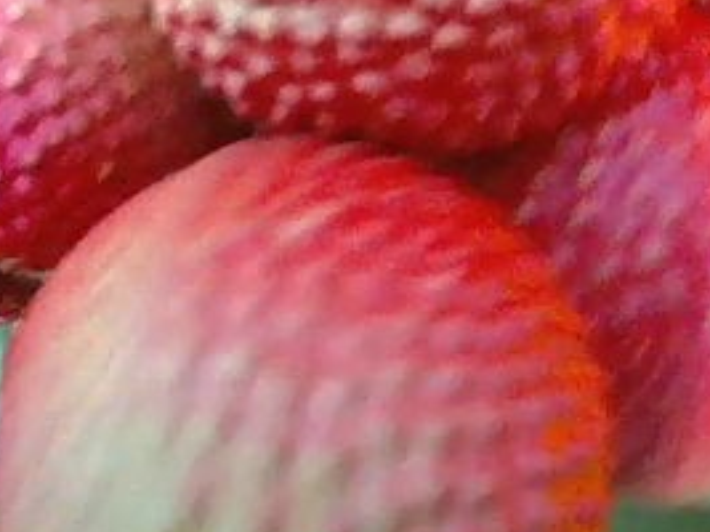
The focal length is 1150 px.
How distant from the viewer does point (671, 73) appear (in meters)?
0.091

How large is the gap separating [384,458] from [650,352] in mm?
31

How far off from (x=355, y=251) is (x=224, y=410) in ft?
0.043

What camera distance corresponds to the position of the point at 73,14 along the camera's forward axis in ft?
0.274

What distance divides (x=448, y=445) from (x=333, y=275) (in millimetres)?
13

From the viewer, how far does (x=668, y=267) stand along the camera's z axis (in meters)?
0.090

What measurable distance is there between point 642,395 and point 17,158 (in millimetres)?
52

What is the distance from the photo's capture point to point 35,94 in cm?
8.4

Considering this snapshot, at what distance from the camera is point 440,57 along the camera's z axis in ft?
0.257

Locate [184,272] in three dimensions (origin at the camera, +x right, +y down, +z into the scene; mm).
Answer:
(-11, 0, 72)

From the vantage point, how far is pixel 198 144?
89mm

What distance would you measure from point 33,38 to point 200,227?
2.2 cm

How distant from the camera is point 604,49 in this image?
0.082m

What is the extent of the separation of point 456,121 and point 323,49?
11 mm

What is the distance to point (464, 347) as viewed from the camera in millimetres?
72

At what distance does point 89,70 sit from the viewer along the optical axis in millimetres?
84

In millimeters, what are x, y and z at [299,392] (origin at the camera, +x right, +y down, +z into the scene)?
(-4, 8, 69)

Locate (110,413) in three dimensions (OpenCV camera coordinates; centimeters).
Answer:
(-1.5, 0.9, 7.0)
